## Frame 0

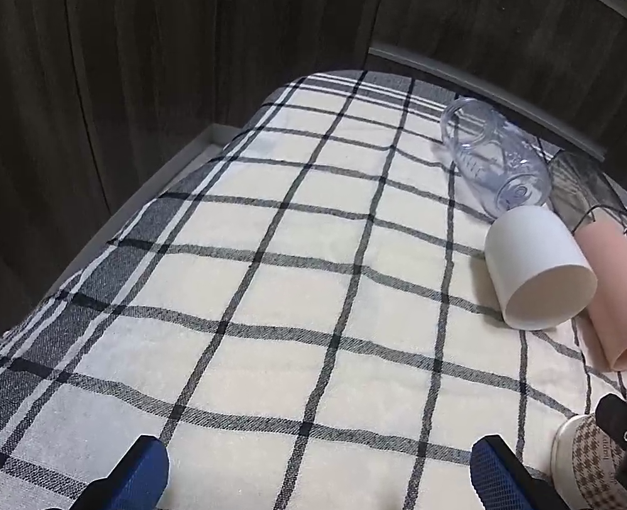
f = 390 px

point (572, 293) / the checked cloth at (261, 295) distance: 0.192 m.
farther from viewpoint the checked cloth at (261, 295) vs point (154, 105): Point (154, 105).
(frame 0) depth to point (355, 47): 0.783 m.
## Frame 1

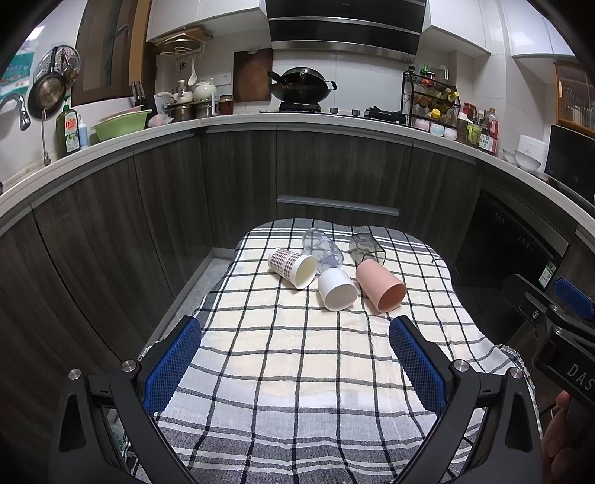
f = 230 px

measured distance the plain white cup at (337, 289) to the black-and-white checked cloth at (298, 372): 0.163 m.
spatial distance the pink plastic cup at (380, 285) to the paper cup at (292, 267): 0.176 m.
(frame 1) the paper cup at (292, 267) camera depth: 0.453 m.
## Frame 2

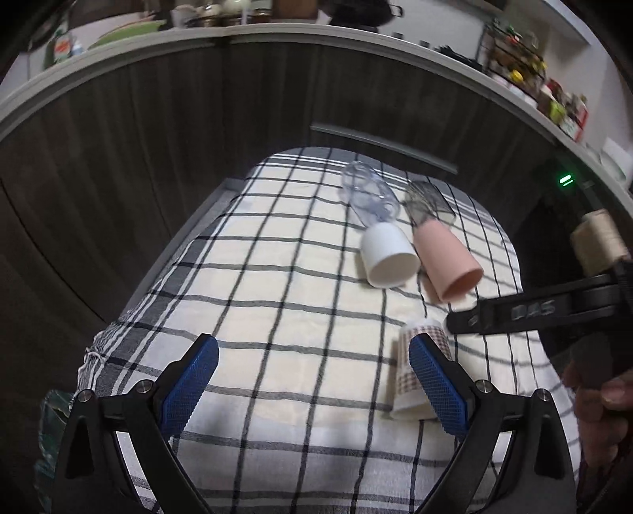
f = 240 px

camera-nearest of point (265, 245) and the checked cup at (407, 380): The checked cup at (407, 380).
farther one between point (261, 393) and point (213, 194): Point (213, 194).
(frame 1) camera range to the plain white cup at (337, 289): 0.402 m.
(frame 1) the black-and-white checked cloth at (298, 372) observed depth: 0.317 m.
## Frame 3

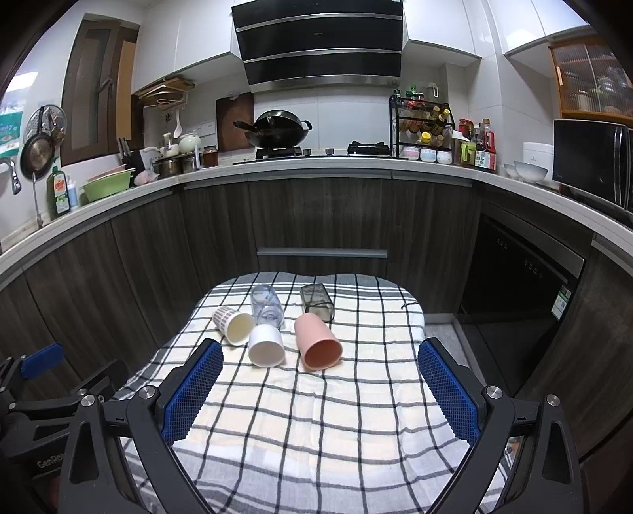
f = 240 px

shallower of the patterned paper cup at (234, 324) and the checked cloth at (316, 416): The checked cloth.
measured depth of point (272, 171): 0.918 m.
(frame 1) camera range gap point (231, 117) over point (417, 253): 0.240 m.
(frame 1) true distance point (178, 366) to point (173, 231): 0.930 m.
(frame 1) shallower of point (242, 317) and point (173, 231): Point (242, 317).
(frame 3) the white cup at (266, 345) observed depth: 0.410 m.
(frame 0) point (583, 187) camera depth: 0.295 m.
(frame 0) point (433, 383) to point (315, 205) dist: 0.146 m.
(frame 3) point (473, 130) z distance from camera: 0.946 m.
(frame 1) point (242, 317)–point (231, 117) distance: 0.852 m.
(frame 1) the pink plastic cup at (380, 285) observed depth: 0.409 m.
